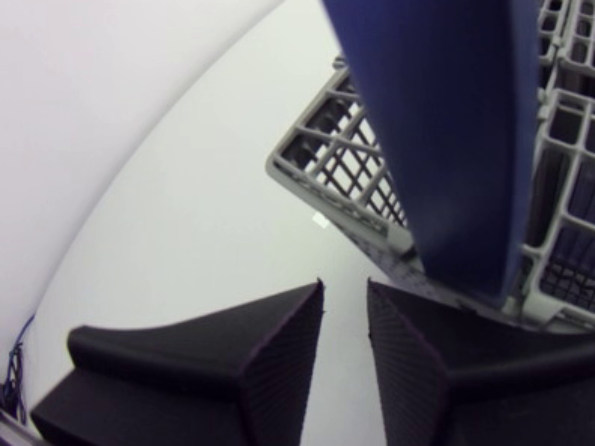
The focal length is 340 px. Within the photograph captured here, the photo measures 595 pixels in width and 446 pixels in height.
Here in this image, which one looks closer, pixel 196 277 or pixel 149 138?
pixel 196 277

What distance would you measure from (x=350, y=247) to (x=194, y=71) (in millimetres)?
428

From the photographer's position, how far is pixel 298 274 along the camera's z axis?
232 millimetres

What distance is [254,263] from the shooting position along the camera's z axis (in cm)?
25.7

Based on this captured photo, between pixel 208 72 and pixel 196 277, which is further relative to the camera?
pixel 208 72

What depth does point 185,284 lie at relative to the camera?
28.7cm

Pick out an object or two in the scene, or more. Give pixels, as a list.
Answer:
- blue handle [434, 105]

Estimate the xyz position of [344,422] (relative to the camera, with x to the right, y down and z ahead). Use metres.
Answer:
(0.023, 0.115, 0.170)

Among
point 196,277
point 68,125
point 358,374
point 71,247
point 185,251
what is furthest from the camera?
point 71,247

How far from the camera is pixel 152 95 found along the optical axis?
0.473 meters

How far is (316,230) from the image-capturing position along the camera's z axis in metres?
0.241

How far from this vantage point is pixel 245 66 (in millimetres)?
426

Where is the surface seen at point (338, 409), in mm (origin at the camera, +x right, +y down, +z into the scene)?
(20, 108, 176)

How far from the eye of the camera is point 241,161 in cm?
32.5

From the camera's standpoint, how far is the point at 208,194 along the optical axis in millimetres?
327

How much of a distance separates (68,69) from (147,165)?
0.194 metres

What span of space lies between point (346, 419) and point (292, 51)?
0.390 metres

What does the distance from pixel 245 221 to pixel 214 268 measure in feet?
0.155
